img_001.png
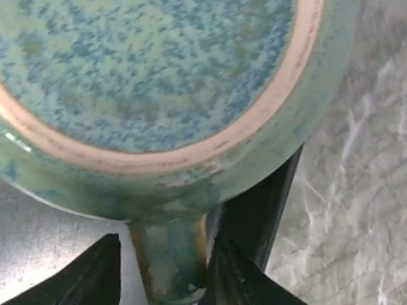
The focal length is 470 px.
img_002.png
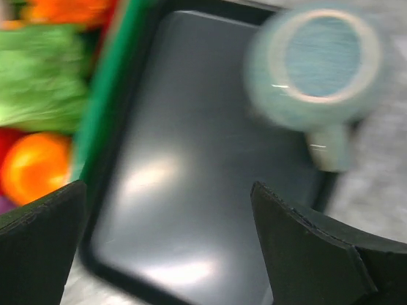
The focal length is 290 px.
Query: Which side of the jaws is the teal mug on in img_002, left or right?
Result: right
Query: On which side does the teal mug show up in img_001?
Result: left
